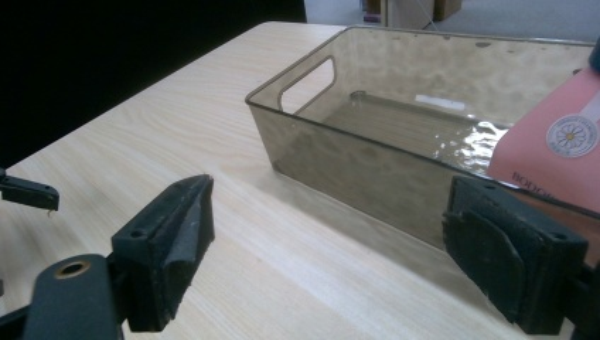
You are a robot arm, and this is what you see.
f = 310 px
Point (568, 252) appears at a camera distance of 6.2 centimeters.
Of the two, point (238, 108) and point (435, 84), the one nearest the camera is point (435, 84).
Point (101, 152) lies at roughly 38.3 centimeters from the camera.
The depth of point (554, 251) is 6.2 centimeters.
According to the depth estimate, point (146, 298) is 6.6 centimeters from the camera.
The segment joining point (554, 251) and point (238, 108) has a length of 36.4 centimeters.
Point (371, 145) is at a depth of 17.5 centimeters.
